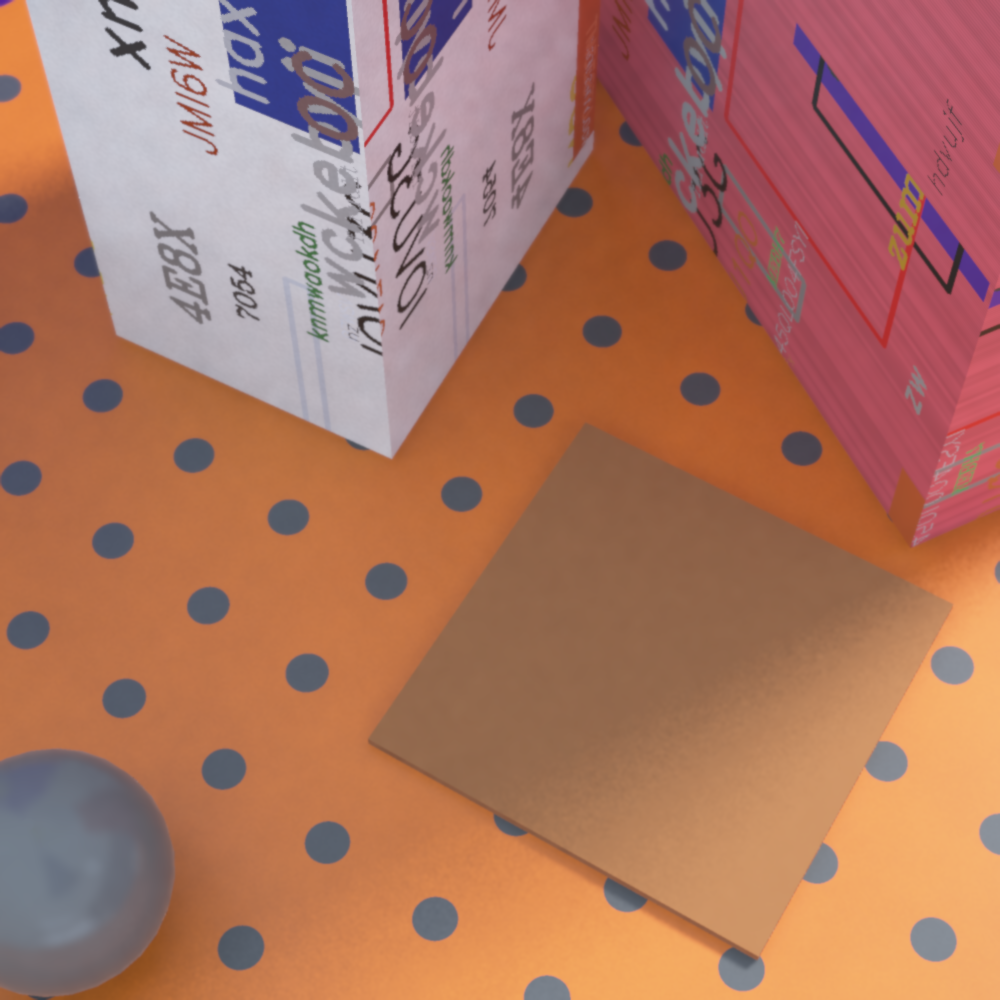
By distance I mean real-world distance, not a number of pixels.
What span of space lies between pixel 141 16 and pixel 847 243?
137mm

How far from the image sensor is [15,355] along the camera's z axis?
18.02 inches

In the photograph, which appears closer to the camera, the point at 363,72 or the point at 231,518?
the point at 363,72

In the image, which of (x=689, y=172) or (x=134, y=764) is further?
(x=689, y=172)

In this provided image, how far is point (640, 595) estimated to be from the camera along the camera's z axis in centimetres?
42.5

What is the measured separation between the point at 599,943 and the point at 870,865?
0.053 meters

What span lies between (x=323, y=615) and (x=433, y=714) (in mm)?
32

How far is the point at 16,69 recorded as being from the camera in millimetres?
499

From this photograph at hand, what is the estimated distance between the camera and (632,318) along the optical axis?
46.2 cm

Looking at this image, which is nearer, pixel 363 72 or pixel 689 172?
pixel 363 72

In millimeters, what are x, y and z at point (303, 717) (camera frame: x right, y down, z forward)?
(-38, 42, 414)

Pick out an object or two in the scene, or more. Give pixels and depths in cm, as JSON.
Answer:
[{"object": "ball", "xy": [77, 871], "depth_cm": 35.6}]

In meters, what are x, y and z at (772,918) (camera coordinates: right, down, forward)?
(0.050, 0.076, 0.390)

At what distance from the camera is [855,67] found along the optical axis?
0.373m

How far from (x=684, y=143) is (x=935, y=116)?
0.114 m

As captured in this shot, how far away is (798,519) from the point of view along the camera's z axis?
436mm

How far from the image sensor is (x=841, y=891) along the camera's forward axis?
39.5cm

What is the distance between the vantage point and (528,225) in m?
0.464
